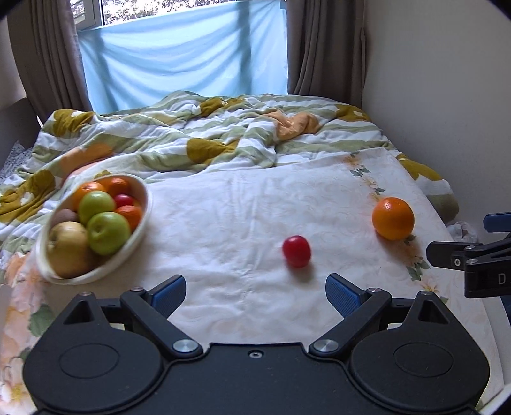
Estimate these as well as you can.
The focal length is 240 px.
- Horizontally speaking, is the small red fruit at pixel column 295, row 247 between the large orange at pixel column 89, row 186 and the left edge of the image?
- No
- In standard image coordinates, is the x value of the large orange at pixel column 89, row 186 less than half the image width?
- Yes
